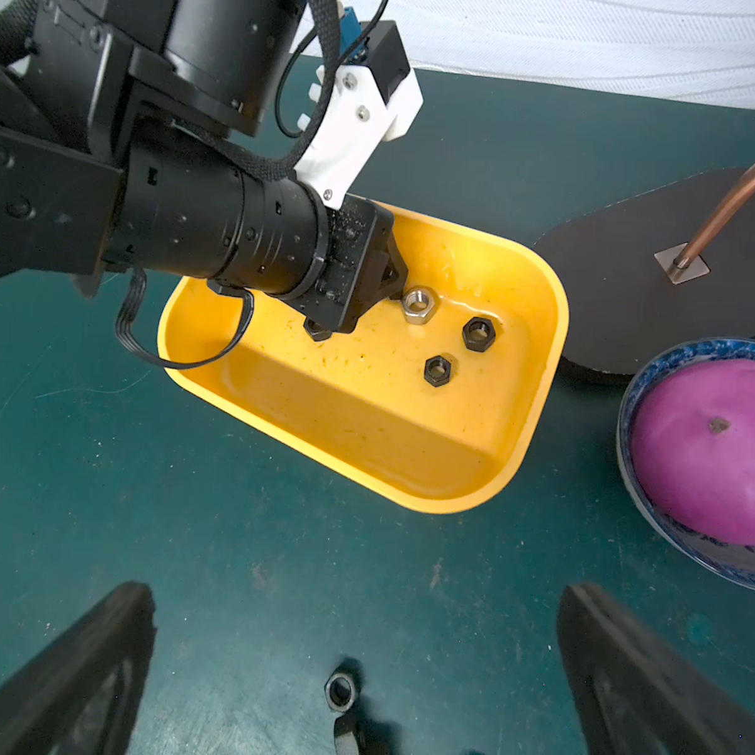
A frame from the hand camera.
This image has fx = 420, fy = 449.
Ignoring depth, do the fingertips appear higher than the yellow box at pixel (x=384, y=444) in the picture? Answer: No.
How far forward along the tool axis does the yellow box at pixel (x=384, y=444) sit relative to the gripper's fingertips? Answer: Something like 0.180 m.
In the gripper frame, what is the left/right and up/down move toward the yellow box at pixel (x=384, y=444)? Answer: You'd move 0.026 m to the right and 0.086 m down.
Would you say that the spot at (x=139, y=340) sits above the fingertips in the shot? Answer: Yes.
